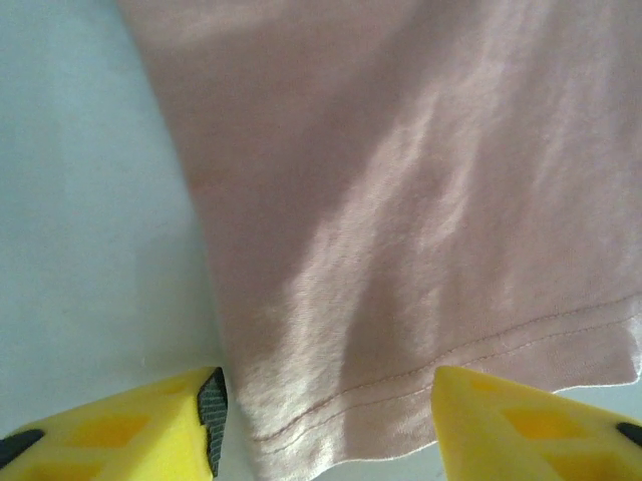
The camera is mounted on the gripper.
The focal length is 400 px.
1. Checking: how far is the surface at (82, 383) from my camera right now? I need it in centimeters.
9.6
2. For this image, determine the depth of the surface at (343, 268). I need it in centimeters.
10.0
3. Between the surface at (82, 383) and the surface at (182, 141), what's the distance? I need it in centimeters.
6.4
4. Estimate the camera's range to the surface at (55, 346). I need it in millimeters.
93
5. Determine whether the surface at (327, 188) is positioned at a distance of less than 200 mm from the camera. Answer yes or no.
Yes
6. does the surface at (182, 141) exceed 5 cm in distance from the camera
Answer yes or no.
Yes
